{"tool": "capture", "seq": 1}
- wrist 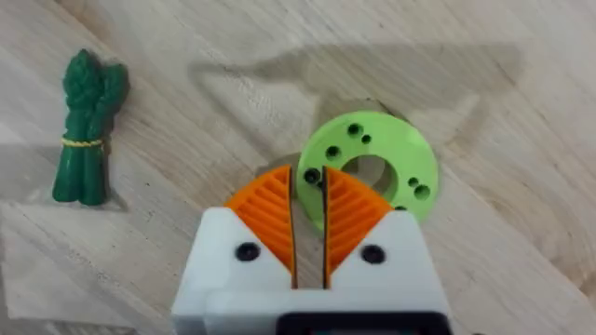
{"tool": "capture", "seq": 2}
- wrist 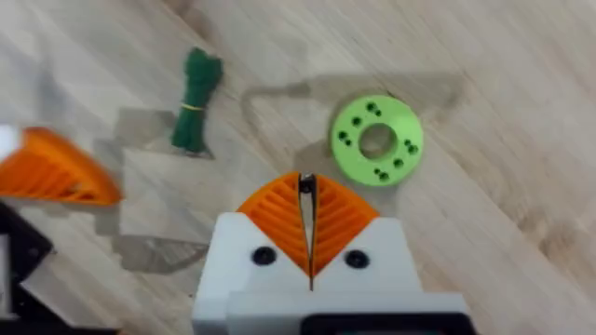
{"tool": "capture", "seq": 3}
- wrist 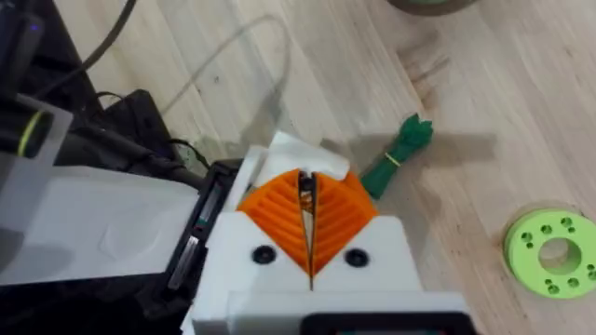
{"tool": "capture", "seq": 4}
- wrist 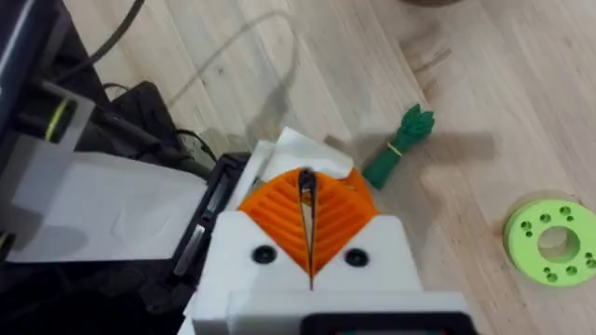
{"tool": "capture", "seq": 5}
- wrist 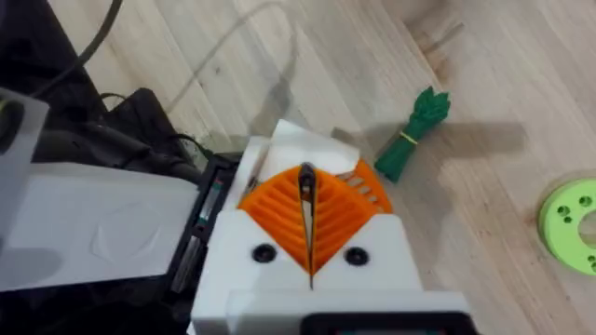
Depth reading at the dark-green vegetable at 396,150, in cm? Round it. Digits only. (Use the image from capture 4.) 36
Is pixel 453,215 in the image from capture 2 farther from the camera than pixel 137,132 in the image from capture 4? Yep.
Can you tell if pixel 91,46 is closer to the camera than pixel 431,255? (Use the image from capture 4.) Nope.
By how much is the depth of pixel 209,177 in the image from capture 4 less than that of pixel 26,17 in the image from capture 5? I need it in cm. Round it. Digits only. 27
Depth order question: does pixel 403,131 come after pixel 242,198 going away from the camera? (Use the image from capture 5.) Yep.
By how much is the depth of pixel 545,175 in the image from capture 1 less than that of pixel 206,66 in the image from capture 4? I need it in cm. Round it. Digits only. 20
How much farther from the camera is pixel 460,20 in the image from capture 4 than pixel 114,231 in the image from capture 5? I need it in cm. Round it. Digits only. 20
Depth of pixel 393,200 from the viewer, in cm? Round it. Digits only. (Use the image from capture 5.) 36
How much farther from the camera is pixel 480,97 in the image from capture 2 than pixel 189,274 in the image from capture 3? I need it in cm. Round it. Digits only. 12
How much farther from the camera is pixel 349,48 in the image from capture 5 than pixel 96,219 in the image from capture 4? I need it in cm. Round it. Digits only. 19
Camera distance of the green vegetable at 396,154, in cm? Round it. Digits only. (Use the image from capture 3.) 36
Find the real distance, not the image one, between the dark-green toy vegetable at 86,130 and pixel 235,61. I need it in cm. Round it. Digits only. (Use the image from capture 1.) 10
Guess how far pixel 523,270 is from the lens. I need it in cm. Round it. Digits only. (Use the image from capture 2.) 37
